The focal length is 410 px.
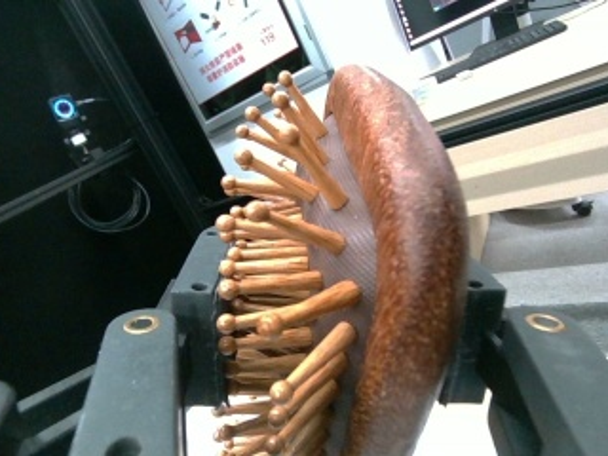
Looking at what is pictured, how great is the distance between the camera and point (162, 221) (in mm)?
1535

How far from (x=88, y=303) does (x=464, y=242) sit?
146.2cm

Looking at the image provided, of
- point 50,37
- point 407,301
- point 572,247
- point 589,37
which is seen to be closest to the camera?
point 407,301

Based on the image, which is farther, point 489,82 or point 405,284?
point 489,82

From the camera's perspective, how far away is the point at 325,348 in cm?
7.7

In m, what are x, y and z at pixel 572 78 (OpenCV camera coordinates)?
(0.615, -0.342, 0.970)

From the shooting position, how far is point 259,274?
0.091 metres

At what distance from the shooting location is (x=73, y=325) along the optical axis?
1262mm

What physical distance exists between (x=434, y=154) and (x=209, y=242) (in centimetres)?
6.4

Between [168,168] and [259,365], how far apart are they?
1.435m

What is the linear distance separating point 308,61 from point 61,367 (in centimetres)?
122.4

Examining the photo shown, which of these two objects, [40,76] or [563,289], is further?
[563,289]

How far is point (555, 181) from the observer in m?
1.233

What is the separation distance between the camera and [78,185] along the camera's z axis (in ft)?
4.327

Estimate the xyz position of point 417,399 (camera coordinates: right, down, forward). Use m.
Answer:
(0.017, 0.027, 0.065)

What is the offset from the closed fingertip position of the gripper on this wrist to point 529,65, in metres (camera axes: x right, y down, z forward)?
(0.577, -0.426, 0.976)

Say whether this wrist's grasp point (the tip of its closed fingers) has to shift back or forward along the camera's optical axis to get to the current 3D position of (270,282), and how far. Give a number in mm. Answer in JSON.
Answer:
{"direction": "back", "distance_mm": 26}

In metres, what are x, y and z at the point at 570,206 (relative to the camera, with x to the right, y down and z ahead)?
(1.089, -0.089, 1.731)

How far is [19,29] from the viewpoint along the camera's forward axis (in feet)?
3.886

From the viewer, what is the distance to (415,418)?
66 mm

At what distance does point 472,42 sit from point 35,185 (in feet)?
5.900

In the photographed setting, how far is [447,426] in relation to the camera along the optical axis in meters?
0.413

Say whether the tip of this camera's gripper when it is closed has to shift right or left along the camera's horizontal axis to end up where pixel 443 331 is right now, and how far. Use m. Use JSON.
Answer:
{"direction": "right", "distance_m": 0.018}

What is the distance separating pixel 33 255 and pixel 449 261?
4.603 feet

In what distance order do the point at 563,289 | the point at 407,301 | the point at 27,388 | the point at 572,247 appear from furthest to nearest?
the point at 572,247, the point at 563,289, the point at 27,388, the point at 407,301

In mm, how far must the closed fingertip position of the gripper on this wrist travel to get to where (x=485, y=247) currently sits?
1811
